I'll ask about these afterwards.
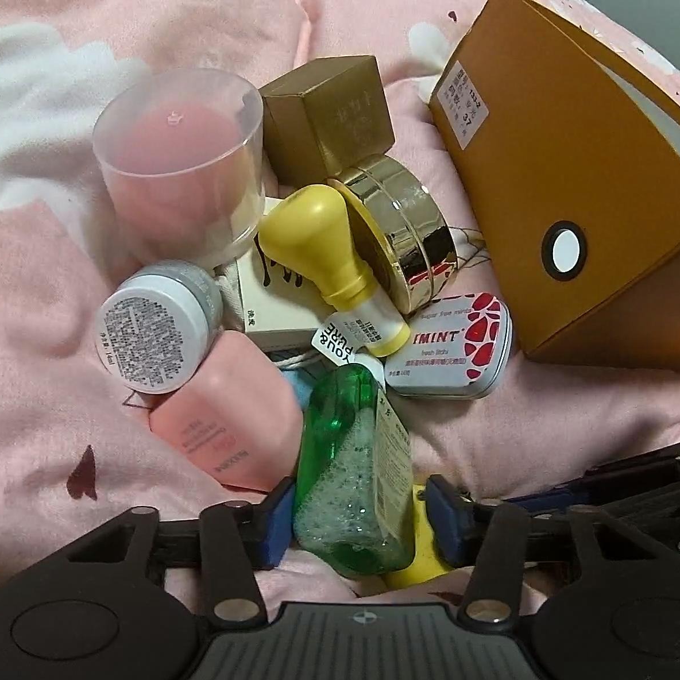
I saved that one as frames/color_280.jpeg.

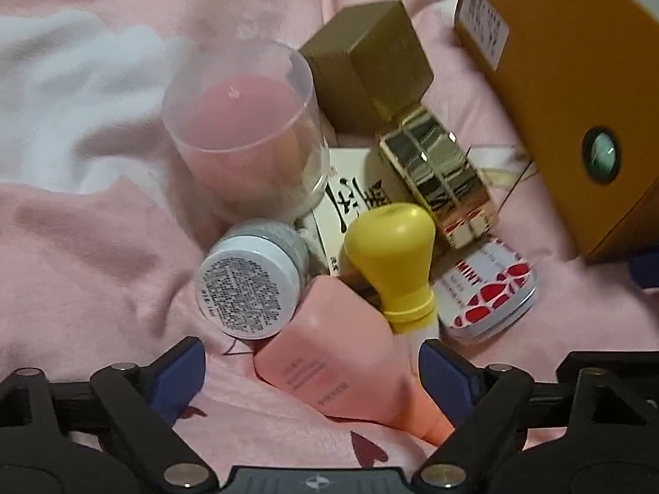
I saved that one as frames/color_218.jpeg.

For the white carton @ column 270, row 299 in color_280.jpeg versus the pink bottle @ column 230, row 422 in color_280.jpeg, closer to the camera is the pink bottle.
